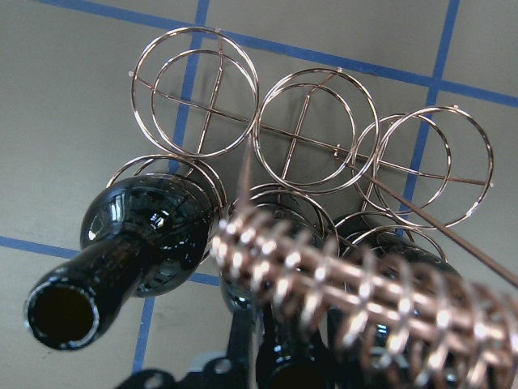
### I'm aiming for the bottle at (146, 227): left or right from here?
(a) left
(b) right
a

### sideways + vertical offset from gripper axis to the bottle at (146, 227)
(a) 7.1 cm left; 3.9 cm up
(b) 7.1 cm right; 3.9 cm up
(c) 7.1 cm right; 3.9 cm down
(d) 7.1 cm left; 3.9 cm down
a

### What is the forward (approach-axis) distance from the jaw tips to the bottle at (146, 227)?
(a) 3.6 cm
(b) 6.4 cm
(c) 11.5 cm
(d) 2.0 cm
a

